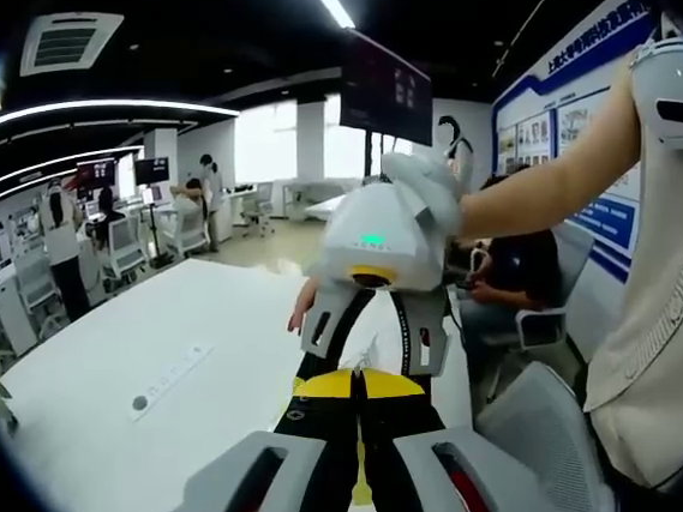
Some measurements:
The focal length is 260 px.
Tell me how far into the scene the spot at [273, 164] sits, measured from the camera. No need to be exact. 505 cm, roughly.
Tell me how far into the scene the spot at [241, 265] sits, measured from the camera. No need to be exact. 308 cm, roughly.
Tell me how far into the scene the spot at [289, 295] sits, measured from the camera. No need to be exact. 79 cm, roughly.
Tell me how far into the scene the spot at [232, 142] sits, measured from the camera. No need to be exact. 511 cm, roughly.
